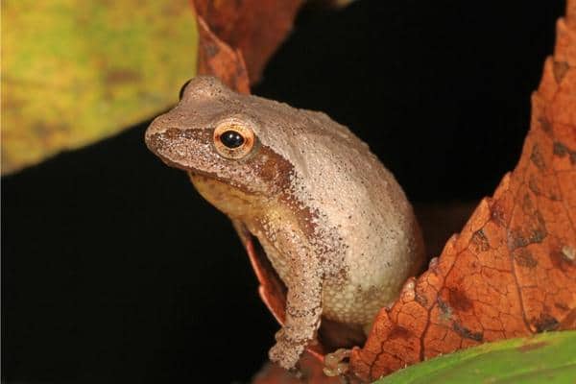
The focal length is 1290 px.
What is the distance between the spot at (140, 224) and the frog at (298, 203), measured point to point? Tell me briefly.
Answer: The straight-line distance between the spot at (140, 224) and the frog at (298, 203) is 1.1 inches.
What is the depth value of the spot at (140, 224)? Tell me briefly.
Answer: From where the picture was taken, the spot at (140, 224) is about 5.3 inches away.
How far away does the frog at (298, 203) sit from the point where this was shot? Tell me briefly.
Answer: The frog at (298, 203) lies at roughly 4.4 inches from the camera.
